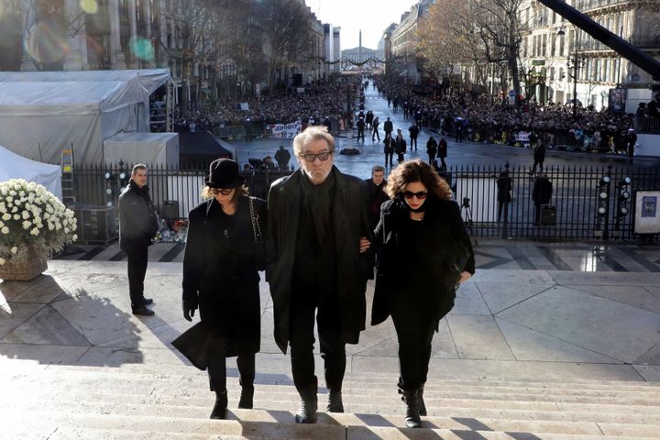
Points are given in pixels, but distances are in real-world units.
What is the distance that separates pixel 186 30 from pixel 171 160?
30.9m

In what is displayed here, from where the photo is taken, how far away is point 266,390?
212 inches

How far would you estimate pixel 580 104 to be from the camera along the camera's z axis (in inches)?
2078

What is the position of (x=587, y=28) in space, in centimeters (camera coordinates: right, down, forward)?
(422, -314, 1155)

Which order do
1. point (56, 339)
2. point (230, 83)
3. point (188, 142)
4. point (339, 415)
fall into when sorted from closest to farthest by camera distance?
point (339, 415) < point (56, 339) < point (188, 142) < point (230, 83)

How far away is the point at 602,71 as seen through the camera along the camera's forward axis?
174 feet

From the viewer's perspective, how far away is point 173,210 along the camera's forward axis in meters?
14.1

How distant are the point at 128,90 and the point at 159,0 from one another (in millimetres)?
39111

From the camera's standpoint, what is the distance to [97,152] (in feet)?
54.4

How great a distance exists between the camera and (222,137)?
3731cm

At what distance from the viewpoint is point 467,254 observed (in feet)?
14.6

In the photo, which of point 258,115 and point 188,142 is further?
point 258,115

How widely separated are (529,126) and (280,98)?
33.7 meters

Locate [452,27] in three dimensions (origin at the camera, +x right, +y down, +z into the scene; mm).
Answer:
(9238, -14497, 53094)

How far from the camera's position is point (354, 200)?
409 cm

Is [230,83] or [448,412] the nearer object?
[448,412]

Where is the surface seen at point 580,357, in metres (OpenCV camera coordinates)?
(2.42, 1.33, 6.78)

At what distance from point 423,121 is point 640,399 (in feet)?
139

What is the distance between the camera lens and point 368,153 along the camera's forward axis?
105 ft

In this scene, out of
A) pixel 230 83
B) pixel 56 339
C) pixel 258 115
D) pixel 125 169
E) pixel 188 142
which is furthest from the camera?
pixel 230 83

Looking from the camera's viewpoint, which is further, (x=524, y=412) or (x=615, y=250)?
(x=615, y=250)

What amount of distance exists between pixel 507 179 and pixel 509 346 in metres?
7.24

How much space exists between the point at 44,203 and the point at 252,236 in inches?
226
